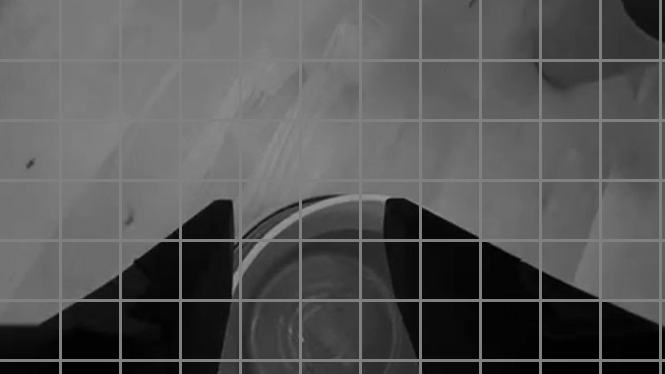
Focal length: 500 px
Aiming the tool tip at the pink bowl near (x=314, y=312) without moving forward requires 2 cm to the right and 13 cm down.
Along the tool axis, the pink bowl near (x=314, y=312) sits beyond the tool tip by 13 cm.
